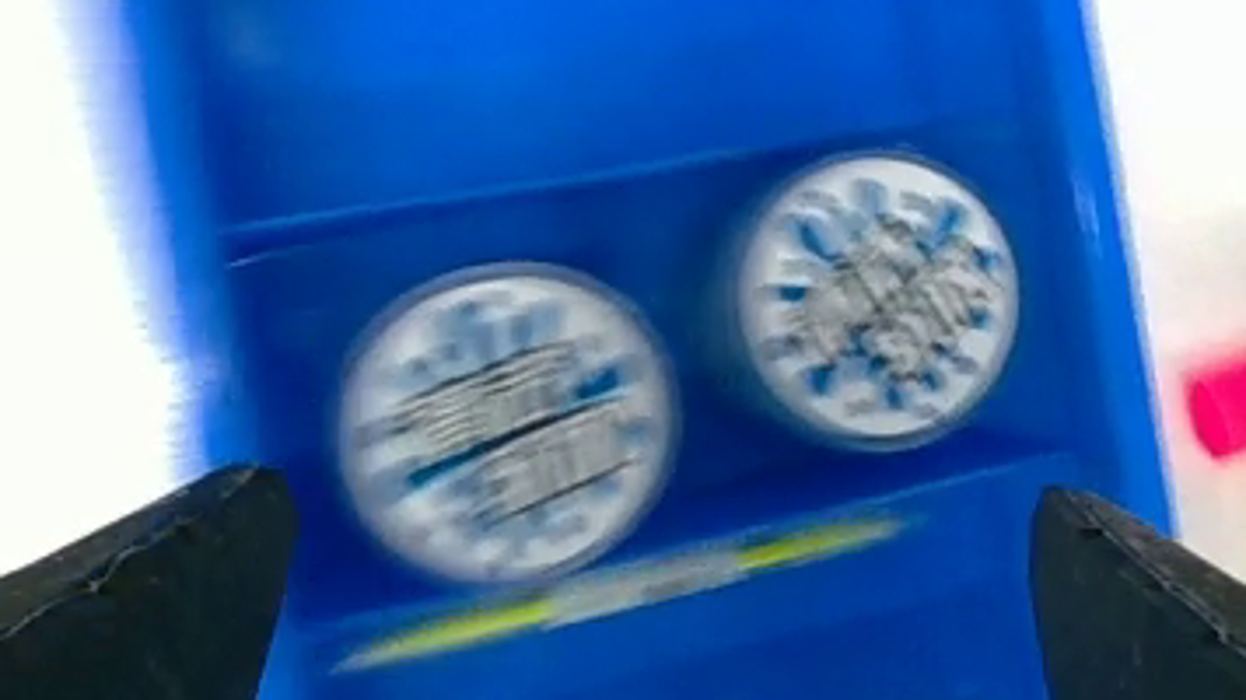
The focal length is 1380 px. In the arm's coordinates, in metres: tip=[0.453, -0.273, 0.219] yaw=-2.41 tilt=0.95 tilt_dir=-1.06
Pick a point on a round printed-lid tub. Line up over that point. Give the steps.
Round printed-lid tub: at (509, 397)
Where the gripper would land: (494, 461)
Gap right in the picture: about 0.003 m
Gap up in the picture: about 0.012 m
Picture right, in the arm's axes = (cos(yaw), sin(yaw)) = (cos(-2.41), sin(-2.41)) = (-0.744, -0.668)
Picture up, in the arm's axes = (-sin(yaw), cos(yaw)) = (0.668, -0.744)
Move = gap right * picture right + gap up * picture up = 0.003 * (-0.744, -0.668) + 0.012 * (0.668, -0.744) = (0.006, -0.011) m
New position = tip + move = (0.453, -0.273) + (0.006, -0.011) = (0.459, -0.284) m
Length of the move = sqrt(0.006^2 + (-0.011)^2) = 0.013 m
Lined up to begin with (within 0.02 m)? 0.013 < 0.02, so yes
